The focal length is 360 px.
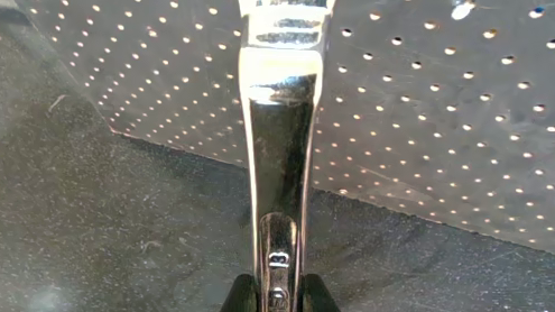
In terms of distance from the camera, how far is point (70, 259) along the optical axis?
1.109 ft

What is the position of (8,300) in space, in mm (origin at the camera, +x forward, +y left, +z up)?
(325, 250, -134)

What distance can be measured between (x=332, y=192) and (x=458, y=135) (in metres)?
0.140

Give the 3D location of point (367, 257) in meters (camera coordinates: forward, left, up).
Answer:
(0.313, -0.077, -0.088)

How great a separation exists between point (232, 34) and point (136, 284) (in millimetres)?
238

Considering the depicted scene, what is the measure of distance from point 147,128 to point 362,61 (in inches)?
9.66

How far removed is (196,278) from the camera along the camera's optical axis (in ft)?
1.046

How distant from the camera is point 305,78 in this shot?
6.5cm

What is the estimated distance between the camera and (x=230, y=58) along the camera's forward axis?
9.41 inches

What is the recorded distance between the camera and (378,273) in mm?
306

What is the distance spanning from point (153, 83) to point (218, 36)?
97 mm

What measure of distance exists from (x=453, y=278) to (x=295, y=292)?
26.8 cm

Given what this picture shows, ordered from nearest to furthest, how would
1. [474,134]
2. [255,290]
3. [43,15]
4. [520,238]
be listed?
[255,290] → [474,134] → [43,15] → [520,238]

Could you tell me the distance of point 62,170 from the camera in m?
0.387

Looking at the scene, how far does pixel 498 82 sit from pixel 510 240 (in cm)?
18.3

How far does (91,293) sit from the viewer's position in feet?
1.054

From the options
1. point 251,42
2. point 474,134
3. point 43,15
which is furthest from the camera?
point 43,15

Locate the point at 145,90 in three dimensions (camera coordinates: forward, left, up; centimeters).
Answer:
(30.9, 11.3, 5.6)

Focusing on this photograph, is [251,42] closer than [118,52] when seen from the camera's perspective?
Yes

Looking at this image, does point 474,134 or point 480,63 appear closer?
point 480,63

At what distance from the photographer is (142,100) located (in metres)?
0.323

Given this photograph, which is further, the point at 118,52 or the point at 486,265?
the point at 486,265

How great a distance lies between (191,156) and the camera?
0.378 m
